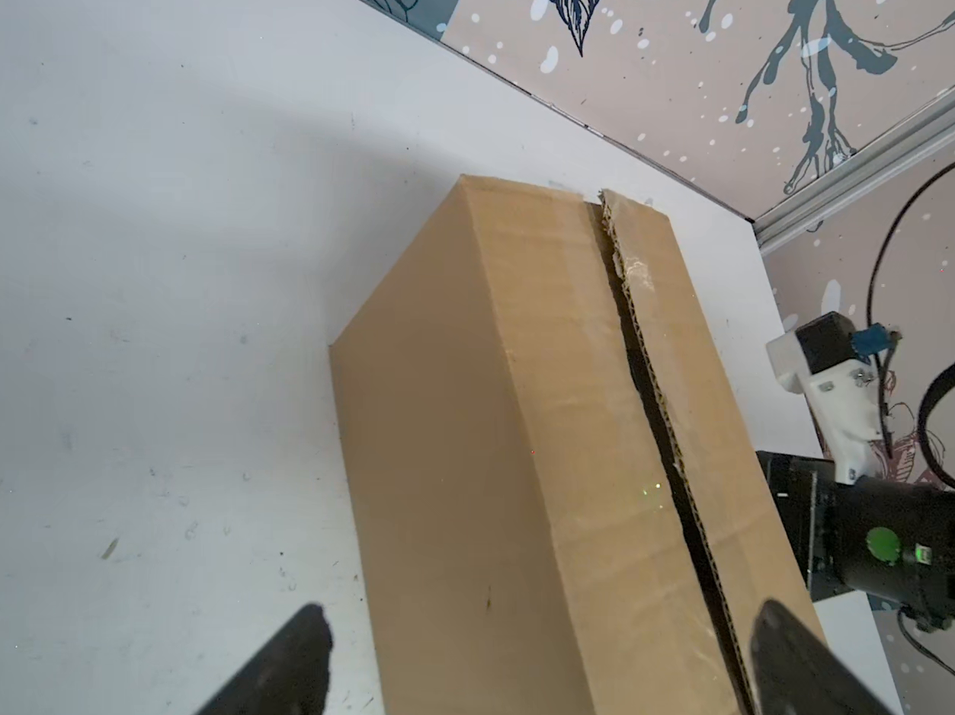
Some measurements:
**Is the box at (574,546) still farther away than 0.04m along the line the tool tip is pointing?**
yes

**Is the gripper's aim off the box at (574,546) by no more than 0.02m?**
no

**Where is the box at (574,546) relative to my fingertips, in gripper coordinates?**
0.013m right, 0.042m down, 0.055m forward

